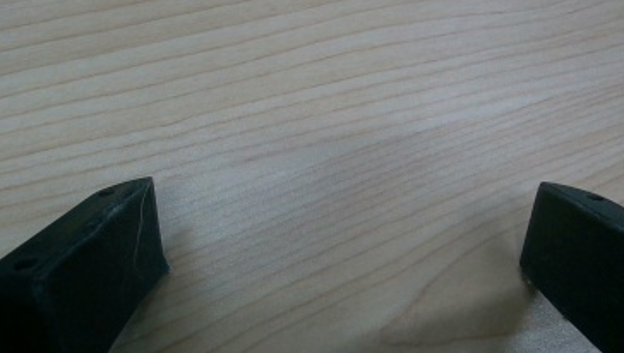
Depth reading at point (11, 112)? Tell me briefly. Maybe 4.6 inches.
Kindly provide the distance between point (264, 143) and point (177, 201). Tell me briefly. Around 1.2 inches.
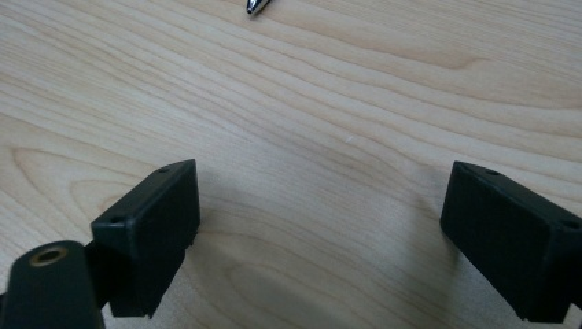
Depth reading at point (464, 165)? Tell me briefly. Maybe 3.3 inches.
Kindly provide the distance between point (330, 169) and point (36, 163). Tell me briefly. Around 4.4 inches.
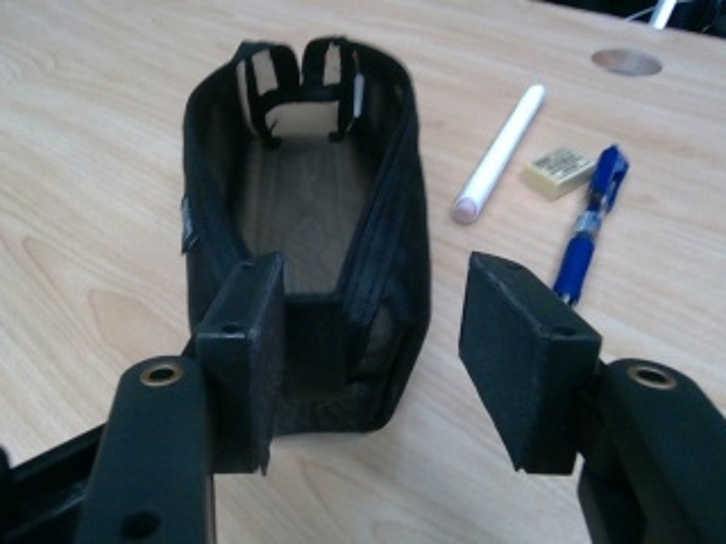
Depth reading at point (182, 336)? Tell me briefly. Maybe 8.0 inches.
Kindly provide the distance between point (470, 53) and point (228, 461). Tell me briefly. Around 15.7 inches.
